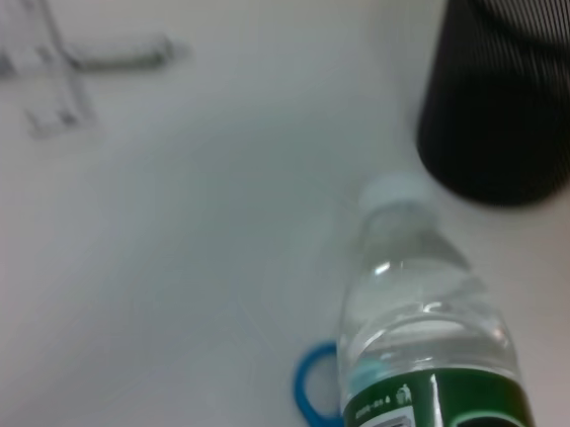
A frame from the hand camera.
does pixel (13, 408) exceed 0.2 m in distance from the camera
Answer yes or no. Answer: yes
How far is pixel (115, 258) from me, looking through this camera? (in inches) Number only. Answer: 11.2
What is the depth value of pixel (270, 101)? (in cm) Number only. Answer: 32.8
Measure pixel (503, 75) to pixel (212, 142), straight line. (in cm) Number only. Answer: 15.0
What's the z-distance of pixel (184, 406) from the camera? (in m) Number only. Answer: 0.250
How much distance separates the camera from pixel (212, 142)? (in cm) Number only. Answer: 31.6
